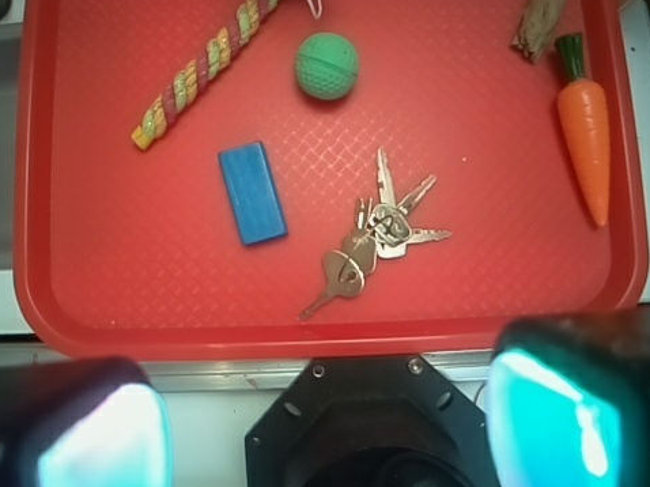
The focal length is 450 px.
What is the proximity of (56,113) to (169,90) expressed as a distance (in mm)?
88

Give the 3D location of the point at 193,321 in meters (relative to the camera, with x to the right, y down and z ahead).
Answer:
(-0.090, 0.054, 0.309)

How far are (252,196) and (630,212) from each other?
10.11 inches

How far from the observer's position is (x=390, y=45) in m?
0.31

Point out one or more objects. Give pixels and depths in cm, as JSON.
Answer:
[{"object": "carrot", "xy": [584, 135], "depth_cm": 29.4}, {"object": "brown scrap", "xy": [541, 19], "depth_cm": 29.9}, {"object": "red tray", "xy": [97, 290], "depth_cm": 31.0}, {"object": "blue block", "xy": [252, 193], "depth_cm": 30.3}, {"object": "green ball", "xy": [325, 65], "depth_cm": 28.2}]

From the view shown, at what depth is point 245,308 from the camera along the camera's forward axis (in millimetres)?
309

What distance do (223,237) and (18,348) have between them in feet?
0.57

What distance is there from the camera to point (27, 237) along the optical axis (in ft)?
0.97

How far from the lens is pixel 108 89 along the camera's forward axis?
1.036 feet

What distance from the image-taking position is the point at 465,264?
1.013ft

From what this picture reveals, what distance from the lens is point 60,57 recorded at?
0.32 m

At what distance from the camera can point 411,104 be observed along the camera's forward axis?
0.31m

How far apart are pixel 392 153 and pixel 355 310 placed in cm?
11.2

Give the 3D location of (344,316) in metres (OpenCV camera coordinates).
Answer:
(0.013, 0.050, 0.308)

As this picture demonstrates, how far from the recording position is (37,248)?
30.3 centimetres
